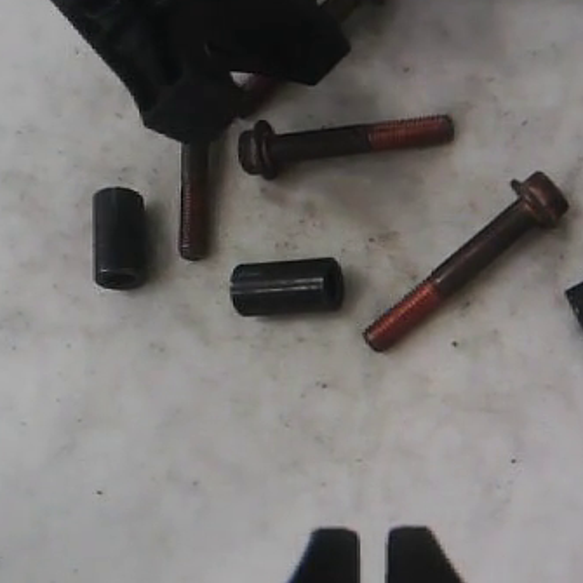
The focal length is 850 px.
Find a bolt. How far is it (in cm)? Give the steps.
Pixel: (467, 261)
Edges: (390, 346), (554, 183)
Size in pixels = √((554 − 390)² + (346 − 183)²) = 231 px
Real size ≈ 7.1 cm
Depth = focal length × real size ÷ size in pixels = 850 × 7.1 ÷ 231 = 26.1 cm
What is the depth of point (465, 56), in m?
0.29
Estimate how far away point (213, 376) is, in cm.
29.5
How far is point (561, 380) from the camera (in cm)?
25.3
